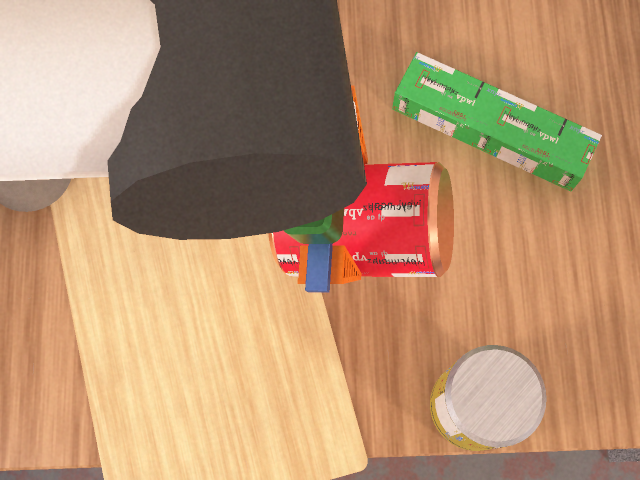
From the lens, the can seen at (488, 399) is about 24.4 inches away.
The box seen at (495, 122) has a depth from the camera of 29.7 inches.
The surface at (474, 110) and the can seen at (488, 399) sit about 10.6 inches from each other.
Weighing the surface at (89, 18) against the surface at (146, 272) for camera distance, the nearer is the surface at (89, 18).
